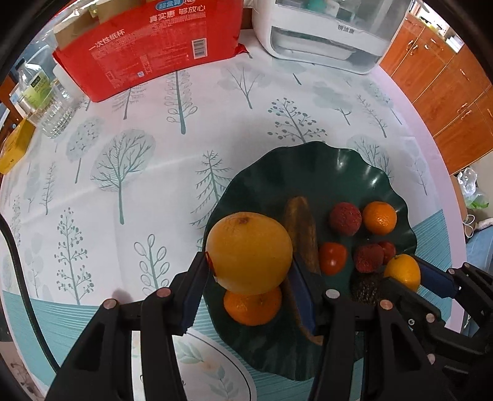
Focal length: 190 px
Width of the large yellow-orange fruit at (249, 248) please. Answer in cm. About 4.7 centimetres
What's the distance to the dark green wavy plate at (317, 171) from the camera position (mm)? About 182 millimetres
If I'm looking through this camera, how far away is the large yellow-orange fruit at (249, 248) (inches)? About 3.7 inches
